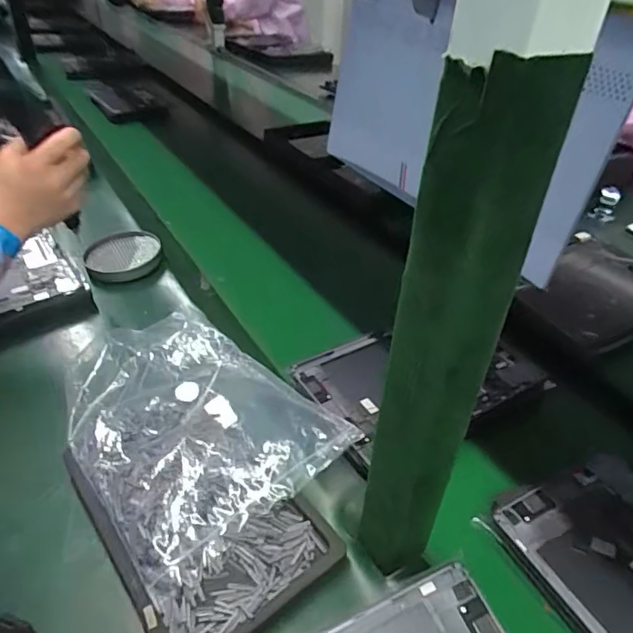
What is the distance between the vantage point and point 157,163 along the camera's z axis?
1.249 m

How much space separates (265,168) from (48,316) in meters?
0.715

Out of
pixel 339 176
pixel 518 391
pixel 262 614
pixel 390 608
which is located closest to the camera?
pixel 390 608

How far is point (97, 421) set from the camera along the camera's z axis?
19.34 inches

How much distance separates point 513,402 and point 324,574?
11.29 inches

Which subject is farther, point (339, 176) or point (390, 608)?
point (339, 176)

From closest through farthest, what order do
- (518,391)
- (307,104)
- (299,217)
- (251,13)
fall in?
(518,391) < (299,217) < (307,104) < (251,13)

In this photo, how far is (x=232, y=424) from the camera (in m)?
0.521

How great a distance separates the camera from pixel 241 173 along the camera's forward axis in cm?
129.6

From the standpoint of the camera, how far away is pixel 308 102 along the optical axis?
1453mm

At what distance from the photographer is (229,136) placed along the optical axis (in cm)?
124.8

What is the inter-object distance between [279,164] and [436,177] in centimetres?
101.4

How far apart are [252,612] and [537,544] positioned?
0.244 meters

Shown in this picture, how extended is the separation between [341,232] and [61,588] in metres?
1.011

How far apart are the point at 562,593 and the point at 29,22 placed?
208.6 centimetres

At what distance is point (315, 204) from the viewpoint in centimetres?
124.6

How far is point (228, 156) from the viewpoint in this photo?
50.67 inches

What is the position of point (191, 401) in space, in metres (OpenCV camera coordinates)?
(-0.133, 0.090, 0.546)

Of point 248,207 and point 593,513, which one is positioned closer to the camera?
point 593,513

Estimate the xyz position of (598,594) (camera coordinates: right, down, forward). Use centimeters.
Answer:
(22.4, 22.1, 40.9)

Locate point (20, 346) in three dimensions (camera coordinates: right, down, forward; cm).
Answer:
(-37.2, 3.7, 64.7)

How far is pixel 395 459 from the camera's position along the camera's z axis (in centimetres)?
34.0

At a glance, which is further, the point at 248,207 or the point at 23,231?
the point at 248,207
